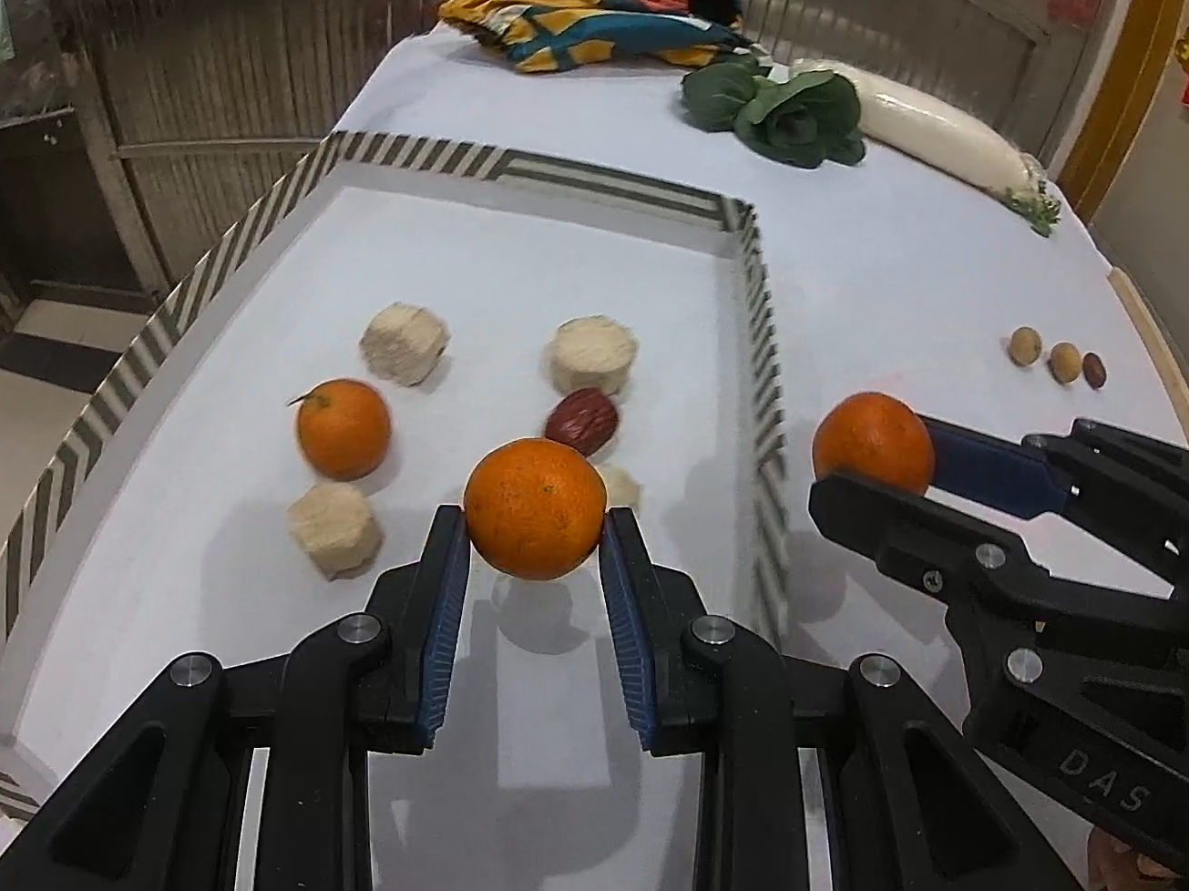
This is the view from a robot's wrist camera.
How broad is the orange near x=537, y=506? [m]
0.030

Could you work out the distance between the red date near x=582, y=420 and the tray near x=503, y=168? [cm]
15.2

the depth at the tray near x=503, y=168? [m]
0.268

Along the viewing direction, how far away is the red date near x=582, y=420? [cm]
18.4

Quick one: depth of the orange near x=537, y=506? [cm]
10.9

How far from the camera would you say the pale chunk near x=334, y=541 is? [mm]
151

